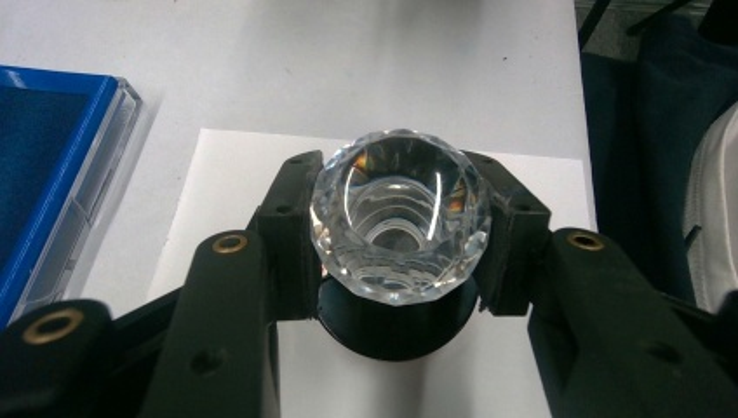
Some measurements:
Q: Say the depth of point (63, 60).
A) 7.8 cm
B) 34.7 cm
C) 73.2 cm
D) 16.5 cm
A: D
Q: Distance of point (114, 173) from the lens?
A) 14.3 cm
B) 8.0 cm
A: A
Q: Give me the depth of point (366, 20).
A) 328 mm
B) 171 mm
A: B
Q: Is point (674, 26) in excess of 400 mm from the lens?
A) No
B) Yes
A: A
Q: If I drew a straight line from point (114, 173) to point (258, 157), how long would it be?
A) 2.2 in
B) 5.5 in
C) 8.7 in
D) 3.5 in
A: A
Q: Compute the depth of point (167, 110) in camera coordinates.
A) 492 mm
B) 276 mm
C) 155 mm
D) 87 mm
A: C
